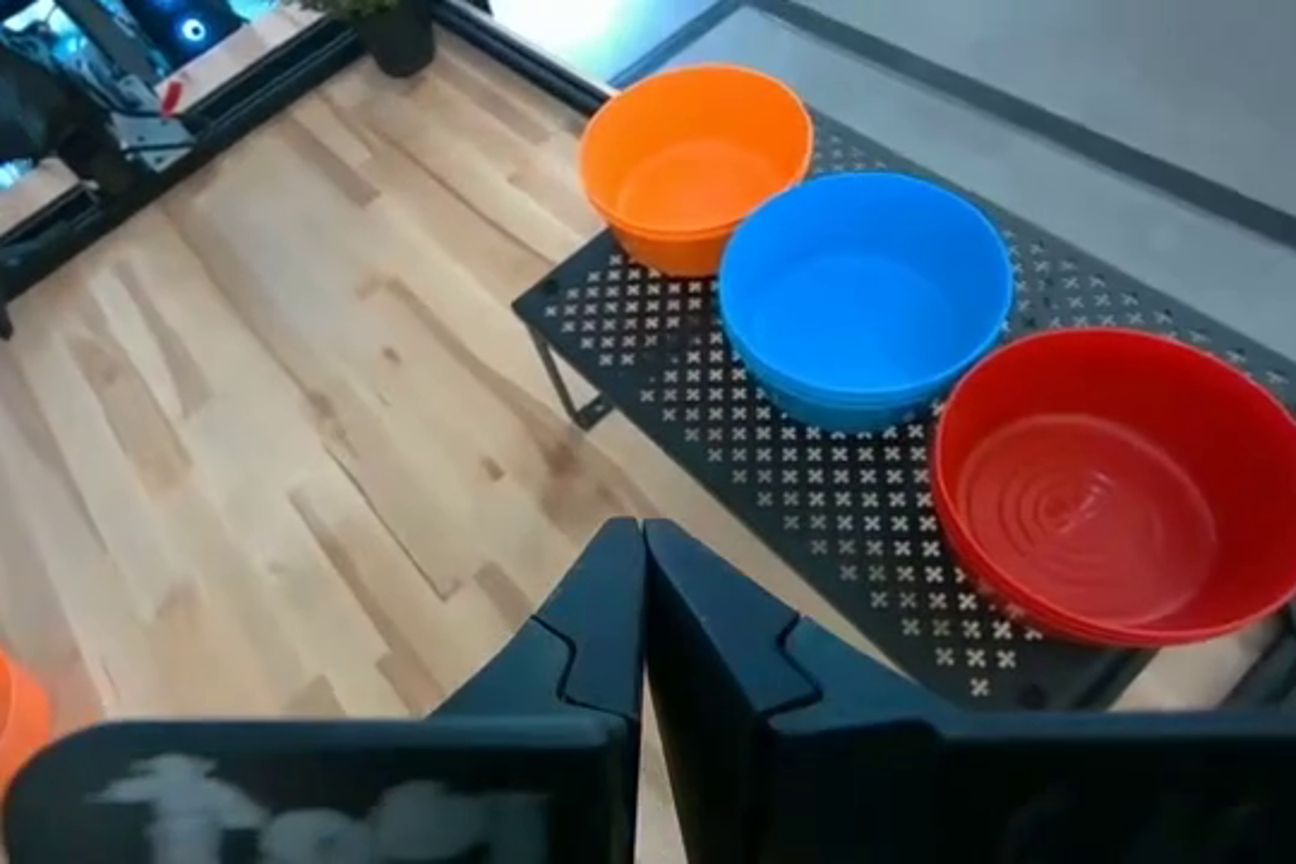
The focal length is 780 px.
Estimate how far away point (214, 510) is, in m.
0.583
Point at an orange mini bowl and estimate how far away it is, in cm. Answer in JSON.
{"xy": [699, 140], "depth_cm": 44.3}
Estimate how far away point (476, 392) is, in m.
0.583
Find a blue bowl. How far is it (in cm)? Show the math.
Position in the image: (865, 274)
Opposite edges: (758, 382), (963, 200)
Apparent size = sqrt((963 - 758)^2 + (382 - 200)^2) = 274 px
Real size ≈ 12.2 cm
Depth = focal length * real size / apparent size = 780 * 12.2 / 274 = 34.7 cm
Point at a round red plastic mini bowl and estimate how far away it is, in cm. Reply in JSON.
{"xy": [1131, 495], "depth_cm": 30.1}
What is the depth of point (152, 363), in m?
0.673
